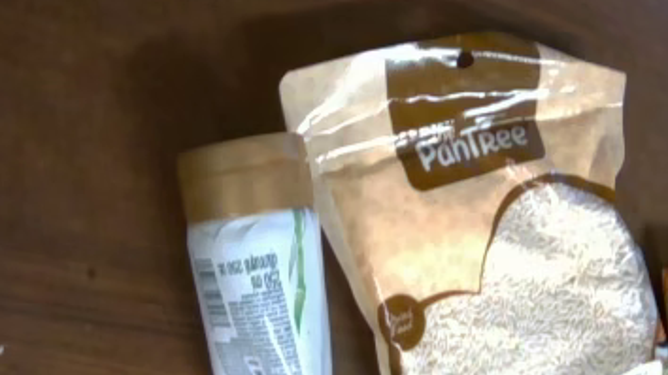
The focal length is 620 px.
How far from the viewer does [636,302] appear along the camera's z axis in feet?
0.89

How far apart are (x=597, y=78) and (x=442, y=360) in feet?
0.48

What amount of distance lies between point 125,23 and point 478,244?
17.2 centimetres

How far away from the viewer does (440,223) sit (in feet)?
0.86

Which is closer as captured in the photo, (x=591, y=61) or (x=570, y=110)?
(x=570, y=110)

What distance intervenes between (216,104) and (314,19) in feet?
0.19

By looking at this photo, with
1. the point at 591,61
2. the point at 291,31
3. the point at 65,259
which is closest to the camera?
the point at 65,259

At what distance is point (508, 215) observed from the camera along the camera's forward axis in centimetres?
26.9

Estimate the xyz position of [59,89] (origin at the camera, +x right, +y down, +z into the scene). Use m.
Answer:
(-0.106, -0.038, 0.254)

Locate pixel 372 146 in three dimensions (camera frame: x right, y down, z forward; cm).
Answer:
(1.7, -1.7, 26.2)

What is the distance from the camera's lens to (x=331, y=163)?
0.26 m

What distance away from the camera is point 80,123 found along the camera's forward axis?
0.26 m

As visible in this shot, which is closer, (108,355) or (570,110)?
(108,355)

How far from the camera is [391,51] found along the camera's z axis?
10.24 inches

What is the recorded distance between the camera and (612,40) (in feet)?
1.00

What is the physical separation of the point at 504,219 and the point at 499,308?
0.130 feet

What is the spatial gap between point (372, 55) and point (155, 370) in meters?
0.16

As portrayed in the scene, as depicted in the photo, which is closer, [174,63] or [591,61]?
[174,63]

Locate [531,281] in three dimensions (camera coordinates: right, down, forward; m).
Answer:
(0.089, 0.043, 0.268)

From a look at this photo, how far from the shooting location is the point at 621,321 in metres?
0.27

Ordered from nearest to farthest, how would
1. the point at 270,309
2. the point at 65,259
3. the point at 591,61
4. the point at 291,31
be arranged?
the point at 270,309 → the point at 65,259 → the point at 291,31 → the point at 591,61

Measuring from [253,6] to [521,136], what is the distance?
0.13 metres

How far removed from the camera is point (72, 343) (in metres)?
0.25
